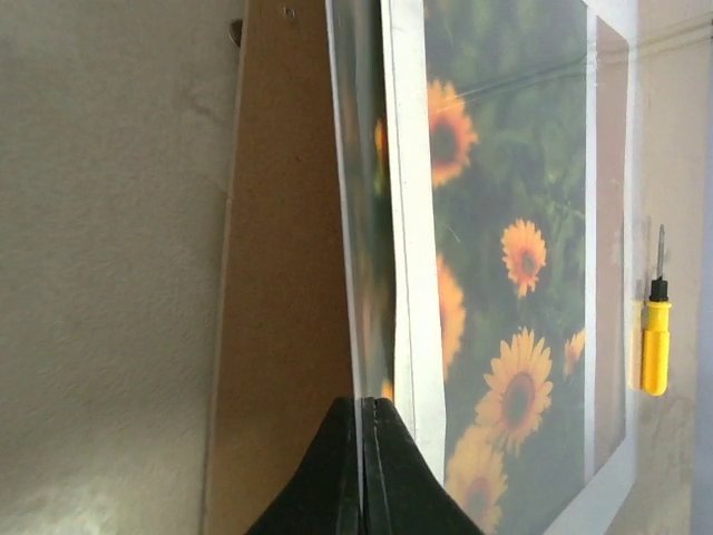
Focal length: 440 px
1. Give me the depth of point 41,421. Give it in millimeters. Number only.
92
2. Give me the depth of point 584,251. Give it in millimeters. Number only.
290
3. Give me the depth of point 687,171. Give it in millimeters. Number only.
477
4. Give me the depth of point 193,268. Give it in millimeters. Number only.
112
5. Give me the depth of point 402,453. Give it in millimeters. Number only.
67
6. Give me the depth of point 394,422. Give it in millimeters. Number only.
77
